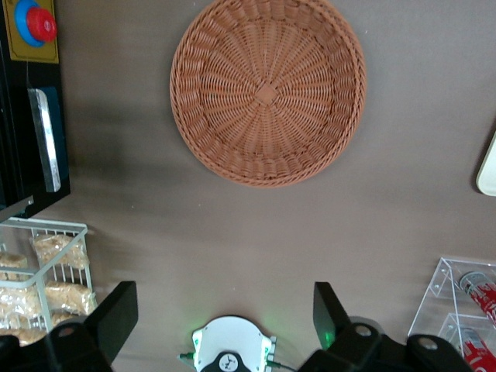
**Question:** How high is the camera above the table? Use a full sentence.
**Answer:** The lens's height over the table is 52.5 cm.

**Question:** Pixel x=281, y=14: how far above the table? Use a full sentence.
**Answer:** Relative to the table, the height of pixel x=281, y=14 is 1.7 cm.

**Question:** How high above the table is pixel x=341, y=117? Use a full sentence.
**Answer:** Pixel x=341, y=117 is 3.6 cm above the table.

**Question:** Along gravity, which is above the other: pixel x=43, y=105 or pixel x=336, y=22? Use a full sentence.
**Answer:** The one that's higher is pixel x=43, y=105.

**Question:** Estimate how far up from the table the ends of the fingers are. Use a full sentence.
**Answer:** To bring its tips level with the table, the hand must descend 39.5 cm.

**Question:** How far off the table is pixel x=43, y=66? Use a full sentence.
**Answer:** Relative to the table, the height of pixel x=43, y=66 is 5.3 cm.

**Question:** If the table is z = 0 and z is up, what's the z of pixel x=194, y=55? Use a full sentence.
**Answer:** Pixel x=194, y=55 is 2.9 cm above the table.

